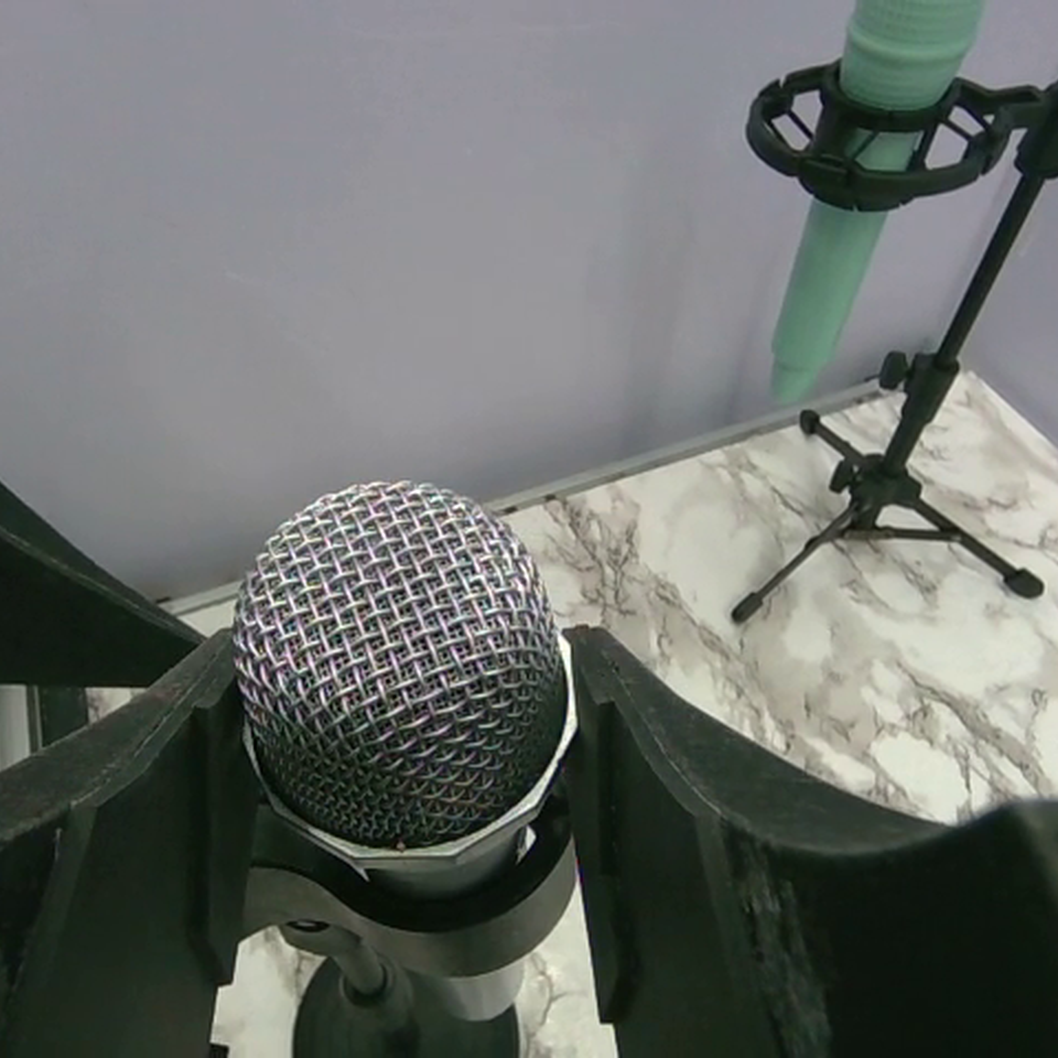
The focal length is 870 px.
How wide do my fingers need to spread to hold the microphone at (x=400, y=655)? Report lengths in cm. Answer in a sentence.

Side to side, the width of the microphone at (x=400, y=655) is about 4.3 centimetres.

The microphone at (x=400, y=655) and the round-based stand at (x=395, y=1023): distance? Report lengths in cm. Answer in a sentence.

A straight line from the microphone at (x=400, y=655) to the round-based stand at (x=395, y=1023) would be 36.6 centimetres long.

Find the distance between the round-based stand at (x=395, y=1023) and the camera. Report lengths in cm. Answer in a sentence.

From the lens, the round-based stand at (x=395, y=1023) is about 40.2 centimetres away.

